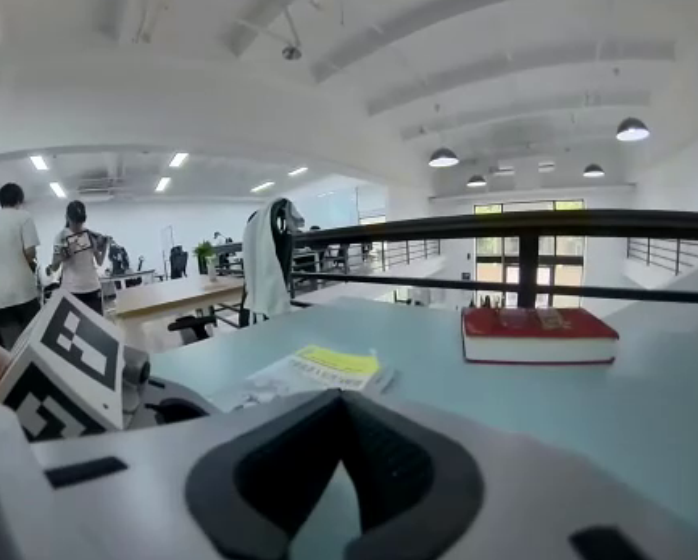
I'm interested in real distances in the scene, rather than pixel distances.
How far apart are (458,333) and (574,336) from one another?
0.771 feet

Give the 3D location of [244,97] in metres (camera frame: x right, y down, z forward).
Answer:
(-1.432, -2.462, 2.692)

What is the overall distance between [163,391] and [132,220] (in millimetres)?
6396

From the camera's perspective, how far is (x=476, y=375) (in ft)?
1.136

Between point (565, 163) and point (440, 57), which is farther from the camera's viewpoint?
point (565, 163)

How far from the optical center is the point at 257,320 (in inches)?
39.00

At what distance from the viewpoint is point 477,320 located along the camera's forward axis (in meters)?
0.431

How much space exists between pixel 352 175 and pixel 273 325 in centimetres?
433.3

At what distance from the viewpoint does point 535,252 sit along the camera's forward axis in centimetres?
63.3

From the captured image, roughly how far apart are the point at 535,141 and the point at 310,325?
635.5 centimetres

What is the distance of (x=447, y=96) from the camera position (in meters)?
3.555

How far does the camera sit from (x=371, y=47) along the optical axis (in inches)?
98.73

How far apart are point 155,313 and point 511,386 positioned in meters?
1.365

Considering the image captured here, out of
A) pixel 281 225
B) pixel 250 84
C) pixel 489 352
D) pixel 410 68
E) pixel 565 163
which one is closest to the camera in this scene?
pixel 489 352

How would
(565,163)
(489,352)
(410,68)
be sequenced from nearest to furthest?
1. (489,352)
2. (410,68)
3. (565,163)

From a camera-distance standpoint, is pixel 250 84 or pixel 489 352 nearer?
pixel 489 352

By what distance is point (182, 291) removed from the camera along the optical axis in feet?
4.325

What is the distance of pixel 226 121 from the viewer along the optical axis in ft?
8.555

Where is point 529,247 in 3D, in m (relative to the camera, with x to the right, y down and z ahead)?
(0.554, -0.096, 0.643)

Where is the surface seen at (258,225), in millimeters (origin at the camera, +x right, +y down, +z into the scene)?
(-383, -231, 985)

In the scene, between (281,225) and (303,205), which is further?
(303,205)

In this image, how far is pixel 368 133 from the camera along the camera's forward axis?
4.376 meters

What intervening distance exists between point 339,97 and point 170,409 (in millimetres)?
4946
